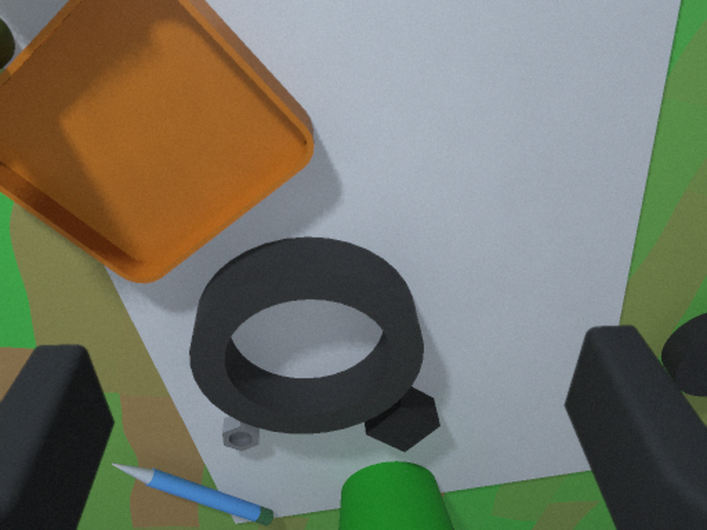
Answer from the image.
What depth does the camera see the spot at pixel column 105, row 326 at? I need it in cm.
28.7 centimeters
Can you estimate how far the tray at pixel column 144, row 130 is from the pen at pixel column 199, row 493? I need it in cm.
23.3 centimeters
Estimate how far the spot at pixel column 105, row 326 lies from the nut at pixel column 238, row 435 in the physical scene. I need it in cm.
9.9 centimeters
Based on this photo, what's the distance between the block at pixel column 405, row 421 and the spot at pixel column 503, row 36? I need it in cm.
19.5 centimeters
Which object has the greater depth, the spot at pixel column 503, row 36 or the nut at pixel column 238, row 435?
The nut at pixel column 238, row 435
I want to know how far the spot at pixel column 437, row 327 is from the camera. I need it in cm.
30.1 centimeters
